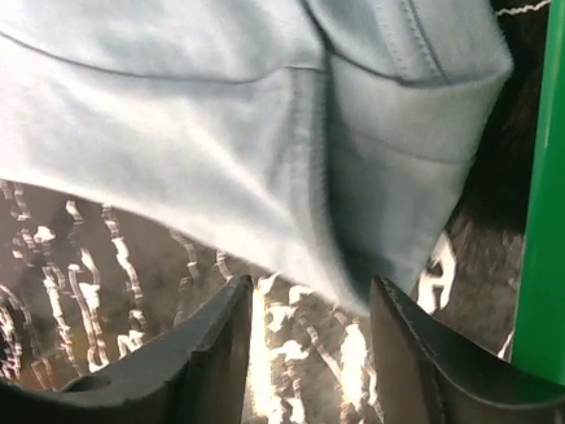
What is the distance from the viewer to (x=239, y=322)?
0.383ft

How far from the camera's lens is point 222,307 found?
0.116 m

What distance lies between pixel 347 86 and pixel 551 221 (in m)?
0.088

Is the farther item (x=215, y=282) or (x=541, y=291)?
(x=215, y=282)

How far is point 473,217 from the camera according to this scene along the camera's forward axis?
0.156 m

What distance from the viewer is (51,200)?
31.1cm

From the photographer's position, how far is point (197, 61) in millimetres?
188

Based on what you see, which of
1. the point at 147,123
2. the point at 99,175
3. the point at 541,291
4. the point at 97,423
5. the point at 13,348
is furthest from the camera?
the point at 13,348

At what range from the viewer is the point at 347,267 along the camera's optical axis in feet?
0.591

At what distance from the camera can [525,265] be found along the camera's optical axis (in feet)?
0.299

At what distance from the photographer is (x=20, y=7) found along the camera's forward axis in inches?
9.12

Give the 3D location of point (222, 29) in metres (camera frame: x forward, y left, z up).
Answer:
(0.176, 0.020, 0.063)

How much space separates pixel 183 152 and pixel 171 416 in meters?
0.153

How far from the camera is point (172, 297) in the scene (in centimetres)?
27.5

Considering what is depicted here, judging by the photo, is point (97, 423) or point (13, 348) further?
point (13, 348)

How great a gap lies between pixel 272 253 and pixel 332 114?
2.39 inches

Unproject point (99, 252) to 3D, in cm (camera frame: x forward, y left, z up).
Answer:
(30.1, 10.6, -2.3)

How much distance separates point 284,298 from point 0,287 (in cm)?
29.7

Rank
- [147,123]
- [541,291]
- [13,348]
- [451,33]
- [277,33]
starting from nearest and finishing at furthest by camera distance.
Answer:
[541,291] < [451,33] < [277,33] < [147,123] < [13,348]

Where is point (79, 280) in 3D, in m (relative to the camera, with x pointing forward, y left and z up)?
(0.330, 0.129, -0.044)

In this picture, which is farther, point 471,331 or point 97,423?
point 471,331

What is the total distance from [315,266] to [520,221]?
0.071 meters
